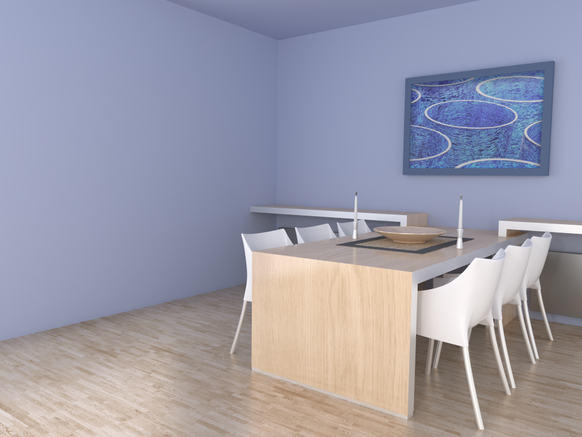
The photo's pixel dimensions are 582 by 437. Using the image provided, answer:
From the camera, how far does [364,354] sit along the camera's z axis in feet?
8.35

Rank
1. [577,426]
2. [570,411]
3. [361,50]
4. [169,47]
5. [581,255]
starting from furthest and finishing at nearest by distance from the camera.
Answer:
[361,50]
[169,47]
[581,255]
[570,411]
[577,426]

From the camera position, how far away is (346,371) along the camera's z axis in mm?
2616

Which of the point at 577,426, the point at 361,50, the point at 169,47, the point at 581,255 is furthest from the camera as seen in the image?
the point at 361,50

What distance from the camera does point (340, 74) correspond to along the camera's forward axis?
5.23 metres

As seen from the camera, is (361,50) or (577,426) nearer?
(577,426)

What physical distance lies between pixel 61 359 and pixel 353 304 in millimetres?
1909

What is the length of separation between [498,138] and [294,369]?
2.71 m

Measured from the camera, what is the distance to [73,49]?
380 centimetres

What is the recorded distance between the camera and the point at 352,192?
5.22 m

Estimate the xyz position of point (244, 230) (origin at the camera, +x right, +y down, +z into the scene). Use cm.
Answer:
(-50, 13, 543)

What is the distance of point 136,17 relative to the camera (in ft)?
13.8

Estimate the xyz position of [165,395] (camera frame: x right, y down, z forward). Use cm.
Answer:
(-66, 93, 266)

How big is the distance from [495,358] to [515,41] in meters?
2.77

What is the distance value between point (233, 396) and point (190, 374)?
16.0 inches

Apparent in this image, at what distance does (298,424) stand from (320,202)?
3.32 metres

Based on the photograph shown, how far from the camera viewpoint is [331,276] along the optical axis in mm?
2638

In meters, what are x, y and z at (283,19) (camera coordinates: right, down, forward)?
(-0.07, -1.95, 4.94)

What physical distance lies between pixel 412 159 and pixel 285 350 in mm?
2563

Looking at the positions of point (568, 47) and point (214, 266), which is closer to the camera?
point (568, 47)

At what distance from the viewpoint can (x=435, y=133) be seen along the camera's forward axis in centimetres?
458

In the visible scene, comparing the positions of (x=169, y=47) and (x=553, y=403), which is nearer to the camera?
(x=553, y=403)

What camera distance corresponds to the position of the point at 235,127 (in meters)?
5.23
